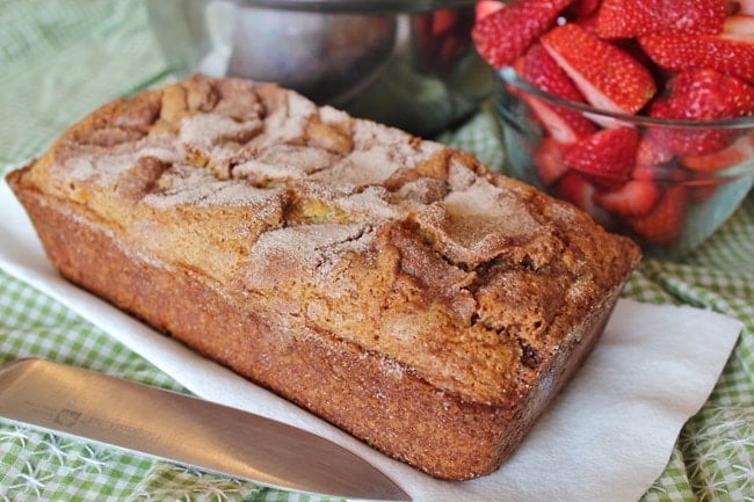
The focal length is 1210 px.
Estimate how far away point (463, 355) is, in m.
0.349
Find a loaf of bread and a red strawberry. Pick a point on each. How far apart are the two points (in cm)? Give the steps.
Loaf of bread: pixel (333, 261), depth ≈ 36.7 cm
Red strawberry: pixel (600, 70), depth ≈ 42.8 cm
Offset across the image ≈ 11.4 cm
Depth offset = 42.8 - 36.7 = 6.1 cm
Straight-line distance = sqrt(offset across the image^2 + depth offset^2) = sqrt(11.4^2 + 6.1^2) = 12.9 cm
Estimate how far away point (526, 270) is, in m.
0.369
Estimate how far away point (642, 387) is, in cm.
39.6
